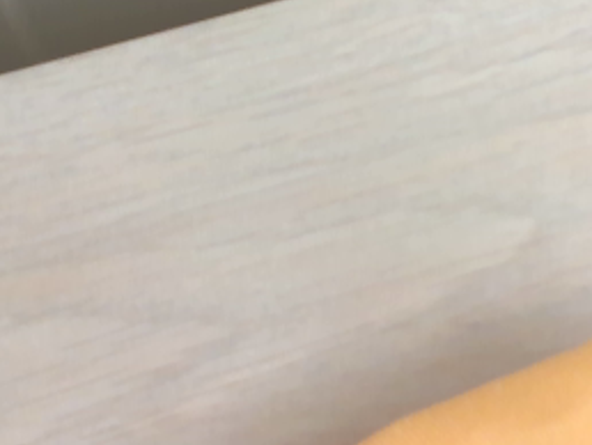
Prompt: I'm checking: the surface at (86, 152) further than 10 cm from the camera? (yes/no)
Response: Yes.

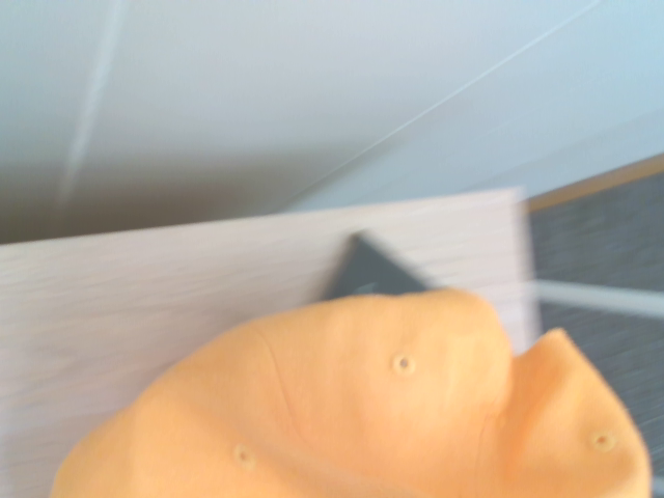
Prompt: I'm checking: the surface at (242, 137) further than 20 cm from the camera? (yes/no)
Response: Yes.

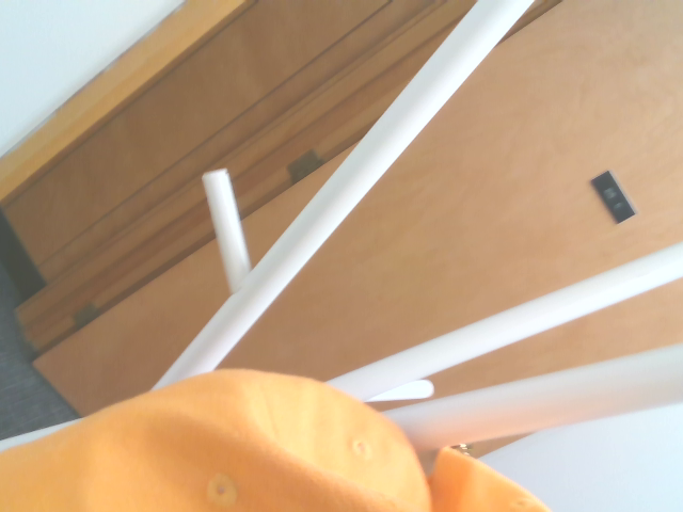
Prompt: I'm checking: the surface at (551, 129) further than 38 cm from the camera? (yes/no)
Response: Yes.

